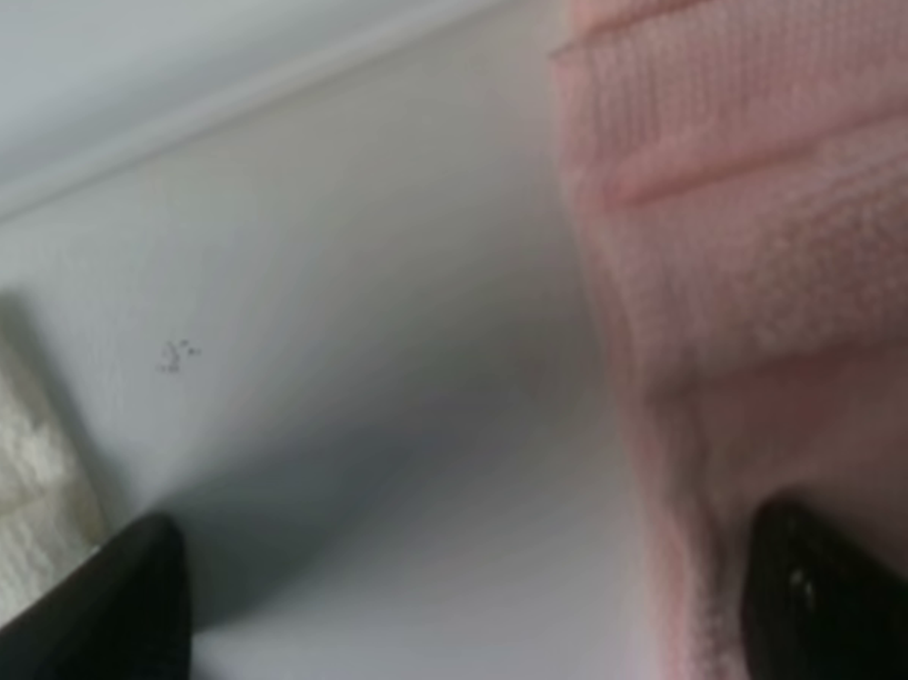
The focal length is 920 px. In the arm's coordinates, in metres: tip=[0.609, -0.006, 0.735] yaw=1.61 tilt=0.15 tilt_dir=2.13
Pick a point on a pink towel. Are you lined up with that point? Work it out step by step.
Pink towel: at (734, 81)
Going straight down, the gripper lands at: (455, 544)
Error right in the image ~ 0.029 m
Error up in the image ~ 0.061 m
Image right, in the arm's axes = (cos(yaw), sin(yaw)) = (cos(1.61), sin(1.61)) = (-0.039, 0.999)
Image up, in the arm's axes = (-sin(yaw), cos(yaw)) = (-0.999, -0.039)
Move = error right * image right + error up * image up = 0.029 * (-0.039, 0.999) + 0.061 * (-0.999, -0.039) = (-0.062, 0.027) m
Target = tip + move = (0.609, -0.006) + (-0.062, 0.027) = (0.547, 0.021) m
Length of the move = sqrt((-0.062)**2 + 0.027**2) = 0.068 m
Lined up (within 0.02 m)? 0.068 >= 0.02, so no
